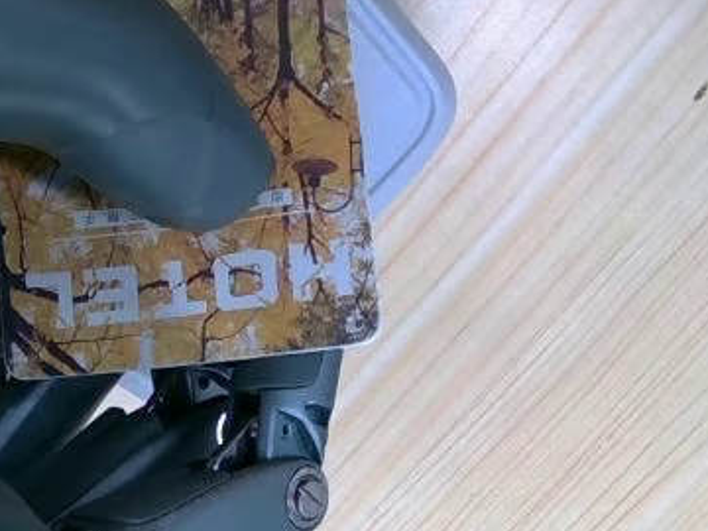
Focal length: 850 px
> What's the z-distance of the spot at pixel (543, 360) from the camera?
22.8 centimeters.
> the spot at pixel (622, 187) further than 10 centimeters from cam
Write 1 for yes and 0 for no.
1
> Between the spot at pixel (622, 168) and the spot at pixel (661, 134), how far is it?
1.2 centimeters.
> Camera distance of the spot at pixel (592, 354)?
23.3 centimeters.
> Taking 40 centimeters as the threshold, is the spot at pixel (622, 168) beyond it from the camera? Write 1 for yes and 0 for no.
0
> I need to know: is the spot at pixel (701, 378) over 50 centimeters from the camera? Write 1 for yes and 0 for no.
0
